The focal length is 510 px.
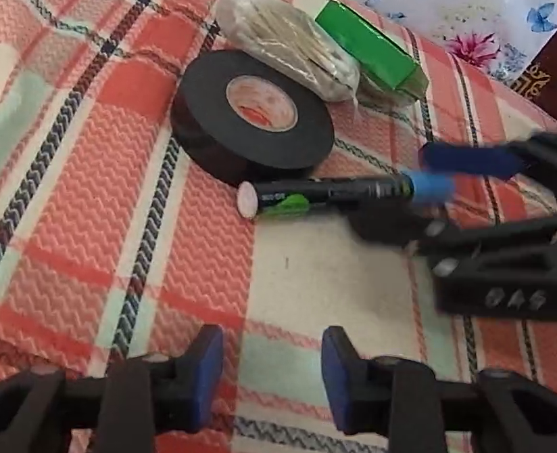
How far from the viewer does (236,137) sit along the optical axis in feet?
0.686

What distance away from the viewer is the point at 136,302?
163 millimetres

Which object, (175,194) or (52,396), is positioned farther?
(175,194)

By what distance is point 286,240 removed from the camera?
21.0cm

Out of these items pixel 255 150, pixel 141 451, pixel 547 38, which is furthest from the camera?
pixel 547 38

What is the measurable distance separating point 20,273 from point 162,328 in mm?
51

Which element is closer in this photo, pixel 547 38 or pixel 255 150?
pixel 255 150

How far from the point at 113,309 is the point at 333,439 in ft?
0.286

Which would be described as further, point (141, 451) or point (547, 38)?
point (547, 38)

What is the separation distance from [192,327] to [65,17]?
17.0 cm

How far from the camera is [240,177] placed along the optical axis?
0.212 meters

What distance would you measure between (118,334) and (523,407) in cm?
12.0

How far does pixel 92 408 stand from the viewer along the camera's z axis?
3.51 inches

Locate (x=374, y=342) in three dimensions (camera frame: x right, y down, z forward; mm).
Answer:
(39, 47, 199)

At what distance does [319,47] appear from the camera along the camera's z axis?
0.765 feet

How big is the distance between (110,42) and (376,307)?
17.9 centimetres

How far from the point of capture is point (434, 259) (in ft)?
0.604

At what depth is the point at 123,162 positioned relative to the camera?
0.636ft

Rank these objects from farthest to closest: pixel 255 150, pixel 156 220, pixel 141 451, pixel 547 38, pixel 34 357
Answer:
pixel 547 38 → pixel 255 150 → pixel 156 220 → pixel 34 357 → pixel 141 451

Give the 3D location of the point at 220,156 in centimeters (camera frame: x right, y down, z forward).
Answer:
(-2.4, -2.9, 20.7)

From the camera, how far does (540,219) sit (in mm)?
178

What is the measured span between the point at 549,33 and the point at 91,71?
44.0cm

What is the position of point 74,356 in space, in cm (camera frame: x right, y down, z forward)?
(-6.2, 4.0, 14.1)
